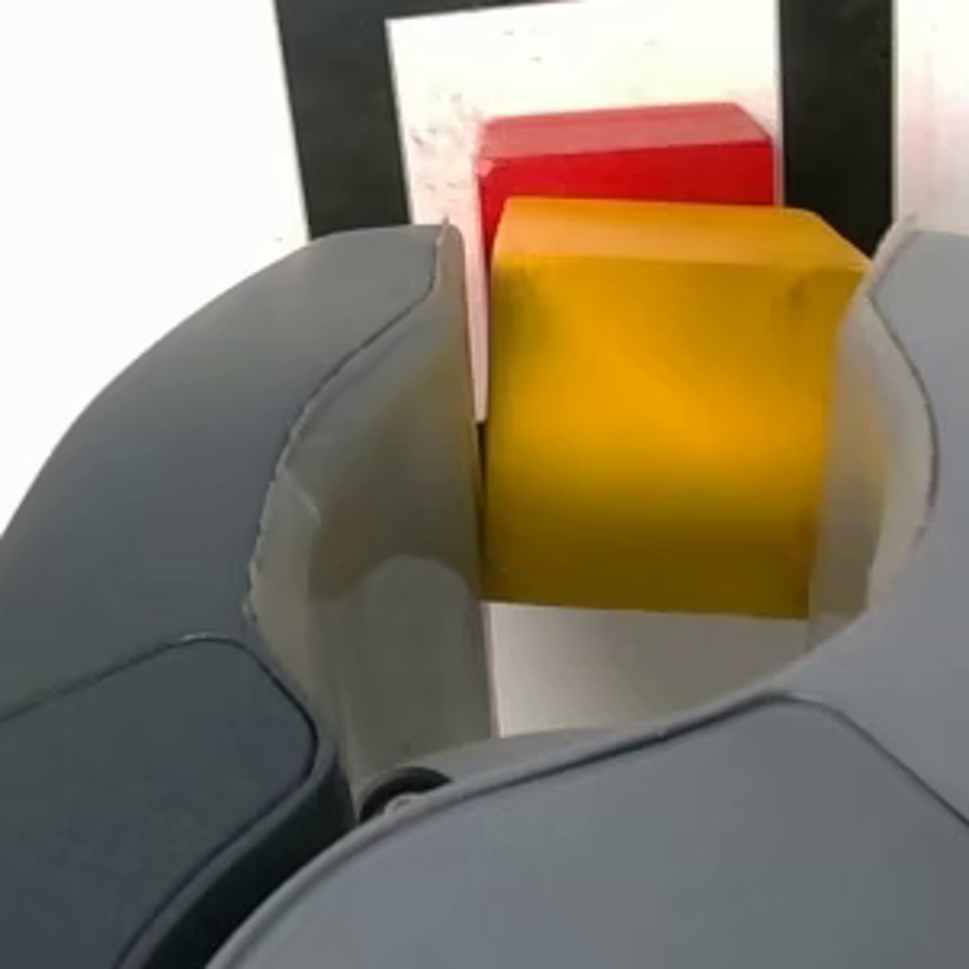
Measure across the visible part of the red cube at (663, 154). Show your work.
True span ≈ 4.1 cm
Opposite edges: (478, 192), (768, 134)
Span in the image = sqrt((768 - 478)^2 + (192 - 134)^2) = 296 px
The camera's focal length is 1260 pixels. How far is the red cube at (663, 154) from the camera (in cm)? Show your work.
Distance = focal length * true span / span in the image = 1260 * 4.1 / 296 = 17.5 cm
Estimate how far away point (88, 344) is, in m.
0.223
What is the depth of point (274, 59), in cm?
20.5
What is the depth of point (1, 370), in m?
0.226
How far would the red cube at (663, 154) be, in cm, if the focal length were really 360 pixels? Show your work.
Distance = focal length * true span / span in the image = 360 * 4.1 / 296 = 5.0 cm
